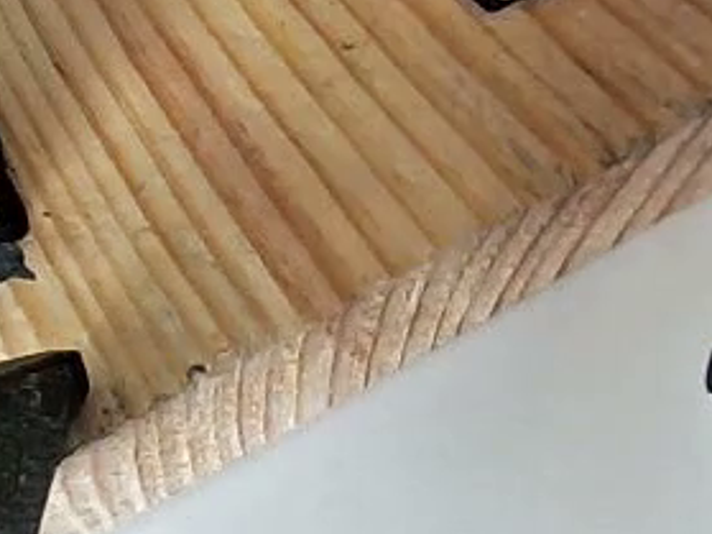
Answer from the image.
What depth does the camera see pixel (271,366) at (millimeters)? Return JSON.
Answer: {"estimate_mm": 102}
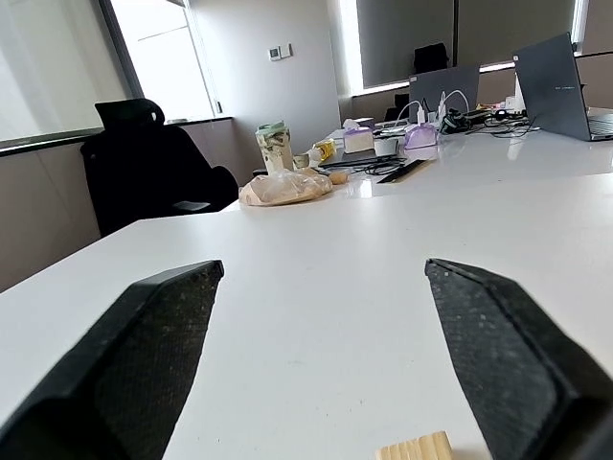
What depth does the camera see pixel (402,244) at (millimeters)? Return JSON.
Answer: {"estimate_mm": 367}
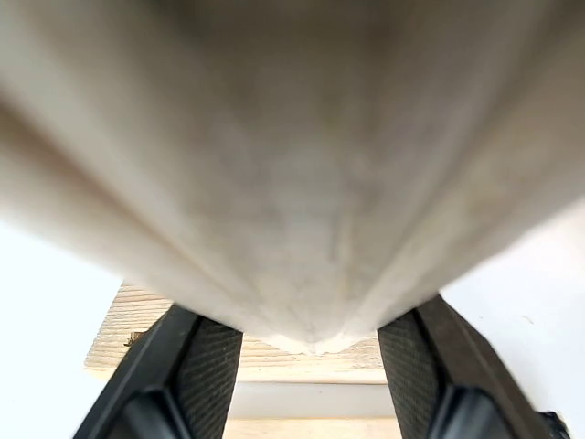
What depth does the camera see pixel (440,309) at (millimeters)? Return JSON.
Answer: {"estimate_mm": 65}
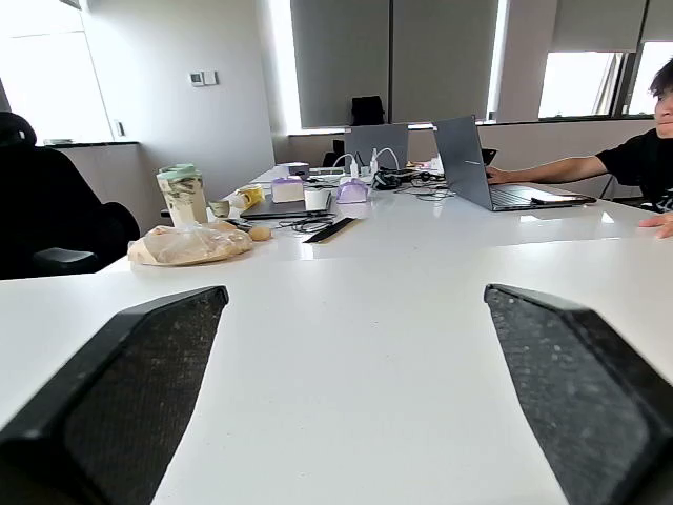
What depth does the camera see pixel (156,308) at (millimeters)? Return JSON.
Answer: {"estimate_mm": 68}
